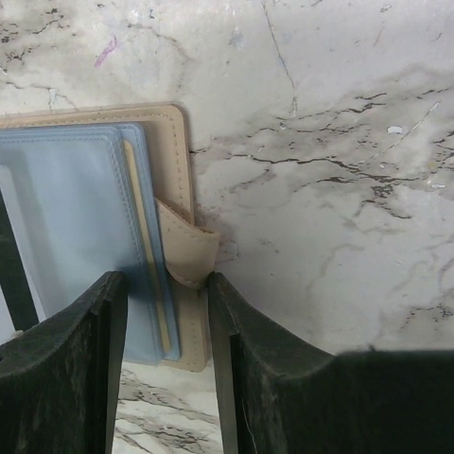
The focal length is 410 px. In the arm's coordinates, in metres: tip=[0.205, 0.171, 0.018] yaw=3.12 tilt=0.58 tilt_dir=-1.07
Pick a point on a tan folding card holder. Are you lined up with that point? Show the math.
Tan folding card holder: at (188, 241)
Where the gripper would land: (166, 281)
Error right in the image: about 0.009 m
Error up in the image: about 0.017 m
Image right, in the arm's axes = (cos(yaw), sin(yaw)) = (cos(3.12), sin(3.12)) = (-1.000, 0.022)
Image up, in the arm's axes = (-sin(yaw), cos(yaw)) = (-0.022, -1.000)
Move = error right * image right + error up * image up = 0.009 * (-1.000, 0.022) + 0.017 * (-0.022, -1.000) = (-0.009, -0.017) m
New position = tip + move = (0.205, 0.171) + (-0.009, -0.017) = (0.196, 0.154) m
Distance to move = sqrt((-0.009)^2 + (-0.017)^2) = 0.019 m
Lined up (within 0.02 m)? 0.019 < 0.02, so yes
